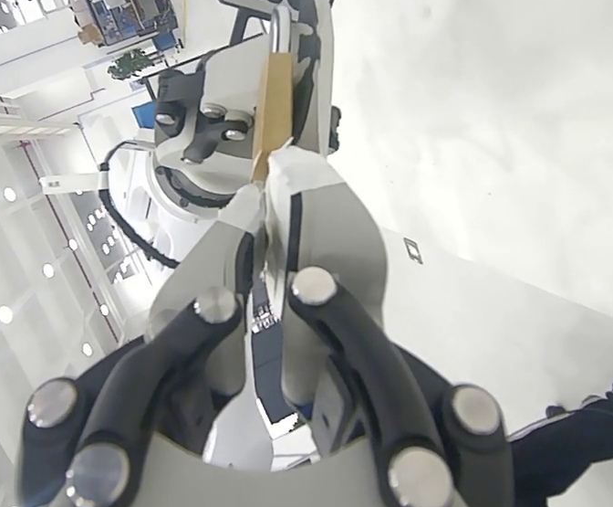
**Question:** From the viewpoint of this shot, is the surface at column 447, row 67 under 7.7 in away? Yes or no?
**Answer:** no

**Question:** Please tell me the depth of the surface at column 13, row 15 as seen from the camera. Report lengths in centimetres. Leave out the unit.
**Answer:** 502.2

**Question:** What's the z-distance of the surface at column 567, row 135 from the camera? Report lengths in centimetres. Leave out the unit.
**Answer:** 22.6

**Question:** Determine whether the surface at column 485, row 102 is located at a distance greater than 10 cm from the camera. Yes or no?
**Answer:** yes

